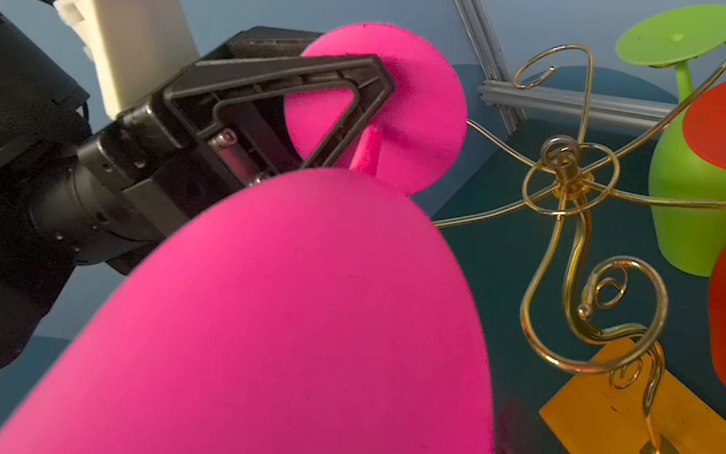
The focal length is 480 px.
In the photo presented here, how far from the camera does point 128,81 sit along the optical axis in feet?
0.697

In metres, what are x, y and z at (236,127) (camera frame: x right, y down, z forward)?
(-0.046, -0.037, 0.200)

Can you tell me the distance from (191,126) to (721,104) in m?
0.235

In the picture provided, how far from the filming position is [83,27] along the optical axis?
21.1 cm

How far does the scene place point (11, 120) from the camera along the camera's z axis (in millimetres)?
237

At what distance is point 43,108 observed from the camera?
242 mm

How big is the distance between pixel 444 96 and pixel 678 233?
255mm

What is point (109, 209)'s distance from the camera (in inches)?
9.71

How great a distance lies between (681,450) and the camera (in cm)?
39.7

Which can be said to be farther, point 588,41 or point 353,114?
point 588,41

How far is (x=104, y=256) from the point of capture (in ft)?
0.914

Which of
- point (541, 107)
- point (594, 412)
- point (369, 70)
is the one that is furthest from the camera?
point (541, 107)

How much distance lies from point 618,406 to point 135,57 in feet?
1.550

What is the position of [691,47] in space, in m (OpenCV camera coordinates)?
(0.196, -0.099, 0.245)

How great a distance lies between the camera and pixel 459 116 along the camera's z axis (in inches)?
7.18

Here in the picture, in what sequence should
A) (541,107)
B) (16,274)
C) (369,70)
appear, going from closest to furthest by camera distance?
1. (369,70)
2. (16,274)
3. (541,107)

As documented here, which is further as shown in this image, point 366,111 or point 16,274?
point 16,274

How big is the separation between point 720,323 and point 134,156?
11.90 inches

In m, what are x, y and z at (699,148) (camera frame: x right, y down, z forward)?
(0.151, -0.032, 0.189)

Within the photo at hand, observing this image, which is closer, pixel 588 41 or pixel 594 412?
pixel 594 412

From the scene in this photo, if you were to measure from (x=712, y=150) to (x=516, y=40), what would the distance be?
67.5 centimetres

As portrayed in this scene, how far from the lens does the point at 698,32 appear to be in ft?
0.816

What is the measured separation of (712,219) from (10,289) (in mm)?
392
